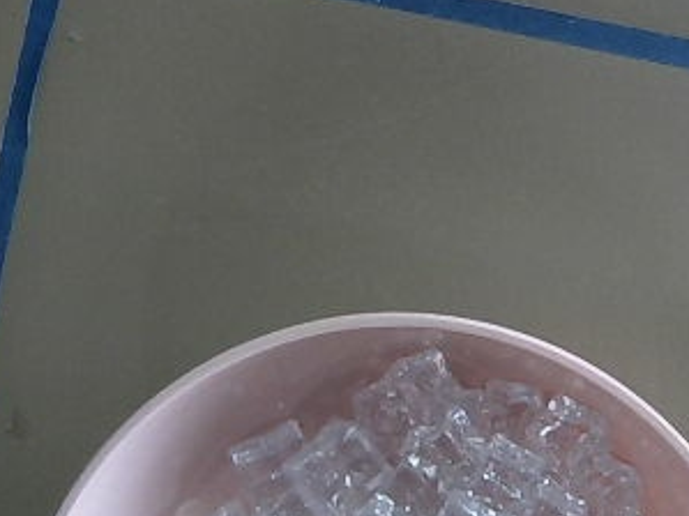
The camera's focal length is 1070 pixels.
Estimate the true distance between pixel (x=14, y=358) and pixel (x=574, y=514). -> 20.5 cm
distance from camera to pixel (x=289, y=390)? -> 33.2 cm
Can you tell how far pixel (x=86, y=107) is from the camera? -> 38.9 cm
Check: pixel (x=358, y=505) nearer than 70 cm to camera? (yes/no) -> yes
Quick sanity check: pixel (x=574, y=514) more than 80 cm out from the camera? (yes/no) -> no
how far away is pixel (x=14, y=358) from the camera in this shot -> 39.8 cm
